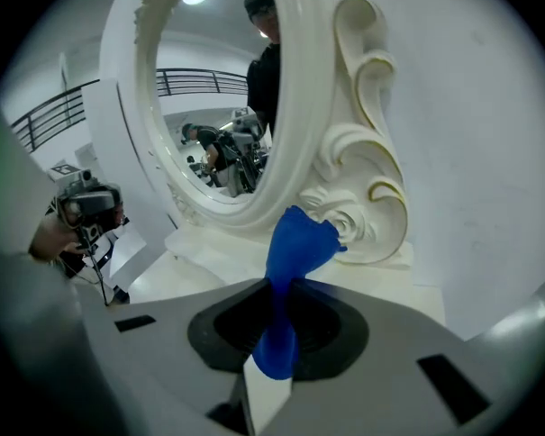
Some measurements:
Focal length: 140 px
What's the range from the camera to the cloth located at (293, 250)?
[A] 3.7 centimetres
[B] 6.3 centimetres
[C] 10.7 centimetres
C
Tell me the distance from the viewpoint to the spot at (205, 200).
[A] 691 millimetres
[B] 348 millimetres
B
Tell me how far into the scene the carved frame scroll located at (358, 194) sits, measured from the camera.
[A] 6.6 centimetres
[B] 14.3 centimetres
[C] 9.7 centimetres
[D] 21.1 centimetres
B
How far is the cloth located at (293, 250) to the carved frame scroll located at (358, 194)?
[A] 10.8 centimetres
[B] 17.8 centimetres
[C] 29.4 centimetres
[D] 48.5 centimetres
A
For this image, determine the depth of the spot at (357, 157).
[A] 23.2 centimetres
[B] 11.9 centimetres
B
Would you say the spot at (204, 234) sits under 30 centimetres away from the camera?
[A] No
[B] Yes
A
